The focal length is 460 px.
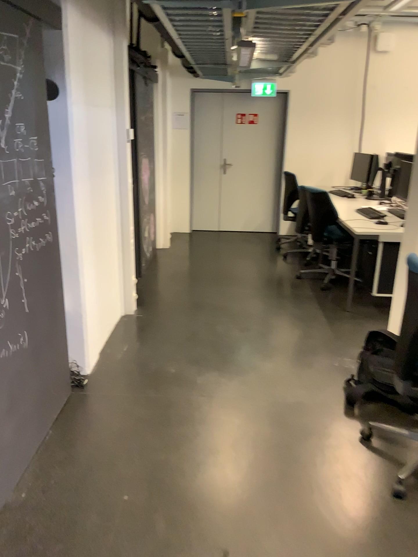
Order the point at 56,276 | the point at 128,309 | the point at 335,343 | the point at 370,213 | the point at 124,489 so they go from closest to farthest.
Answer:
the point at 124,489
the point at 56,276
the point at 335,343
the point at 128,309
the point at 370,213

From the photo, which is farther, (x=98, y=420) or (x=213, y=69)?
(x=213, y=69)

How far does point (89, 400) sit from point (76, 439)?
0.36 metres

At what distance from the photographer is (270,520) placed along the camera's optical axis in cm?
193

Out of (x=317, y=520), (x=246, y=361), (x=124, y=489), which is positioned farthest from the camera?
(x=246, y=361)

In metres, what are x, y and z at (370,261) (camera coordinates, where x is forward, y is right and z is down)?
(4.34, 1.51, -0.11)

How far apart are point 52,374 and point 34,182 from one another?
100 centimetres

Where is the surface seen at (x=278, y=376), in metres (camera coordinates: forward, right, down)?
(3.04, 0.46, 0.68)

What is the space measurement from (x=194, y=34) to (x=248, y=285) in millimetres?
2357

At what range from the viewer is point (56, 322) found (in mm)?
2469

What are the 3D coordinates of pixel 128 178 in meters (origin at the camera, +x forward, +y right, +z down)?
(3.79, -0.65, -0.77)

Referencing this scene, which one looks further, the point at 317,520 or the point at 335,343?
the point at 335,343

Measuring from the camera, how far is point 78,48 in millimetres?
2564

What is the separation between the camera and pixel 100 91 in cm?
305

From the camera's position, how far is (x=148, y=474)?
7.10 ft

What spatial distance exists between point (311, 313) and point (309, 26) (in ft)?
7.27

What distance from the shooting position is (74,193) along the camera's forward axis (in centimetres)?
261

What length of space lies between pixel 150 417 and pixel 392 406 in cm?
139

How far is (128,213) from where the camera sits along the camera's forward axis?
387cm

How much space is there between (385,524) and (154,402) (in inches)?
53.2

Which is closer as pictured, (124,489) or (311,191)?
(124,489)

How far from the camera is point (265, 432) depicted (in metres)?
2.48

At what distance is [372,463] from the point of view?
7.45 feet
